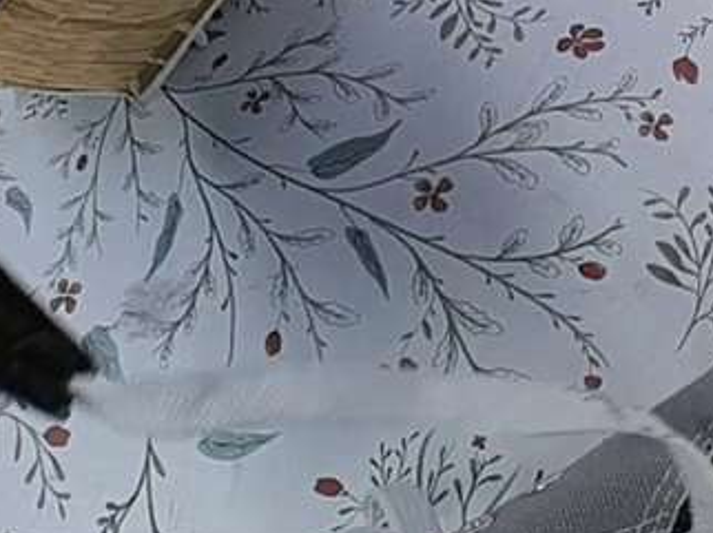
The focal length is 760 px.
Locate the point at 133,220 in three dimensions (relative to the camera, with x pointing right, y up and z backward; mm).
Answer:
(-84, 17, -275)

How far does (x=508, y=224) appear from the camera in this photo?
227 mm

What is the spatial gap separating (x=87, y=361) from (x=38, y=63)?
0.773 ft

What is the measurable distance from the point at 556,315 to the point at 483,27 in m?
0.118

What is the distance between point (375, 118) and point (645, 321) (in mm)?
118

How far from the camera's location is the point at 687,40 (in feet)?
0.778

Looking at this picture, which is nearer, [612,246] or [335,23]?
[612,246]

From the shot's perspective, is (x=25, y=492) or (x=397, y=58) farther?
(x=397, y=58)

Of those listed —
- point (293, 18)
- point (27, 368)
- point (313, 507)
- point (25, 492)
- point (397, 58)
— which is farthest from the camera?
point (293, 18)

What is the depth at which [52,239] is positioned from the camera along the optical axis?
0.933 feet

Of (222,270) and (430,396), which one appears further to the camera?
(222,270)

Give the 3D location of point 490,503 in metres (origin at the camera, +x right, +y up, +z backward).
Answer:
(0.034, -0.063, -0.191)

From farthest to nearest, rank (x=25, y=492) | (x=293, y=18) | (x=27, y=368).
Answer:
(x=293, y=18) > (x=25, y=492) > (x=27, y=368)

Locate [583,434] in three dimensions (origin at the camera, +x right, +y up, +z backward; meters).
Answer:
(0.060, -0.046, -0.193)

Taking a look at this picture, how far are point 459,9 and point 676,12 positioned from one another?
8.3 centimetres

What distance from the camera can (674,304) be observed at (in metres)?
0.199

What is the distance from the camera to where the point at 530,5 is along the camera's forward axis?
0.872 ft

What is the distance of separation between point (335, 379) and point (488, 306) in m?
0.050

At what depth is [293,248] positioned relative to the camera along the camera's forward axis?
247 mm

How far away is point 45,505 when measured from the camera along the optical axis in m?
0.231

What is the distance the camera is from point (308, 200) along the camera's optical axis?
0.254 m

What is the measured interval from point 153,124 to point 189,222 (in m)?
0.056

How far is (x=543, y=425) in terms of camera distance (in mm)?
197
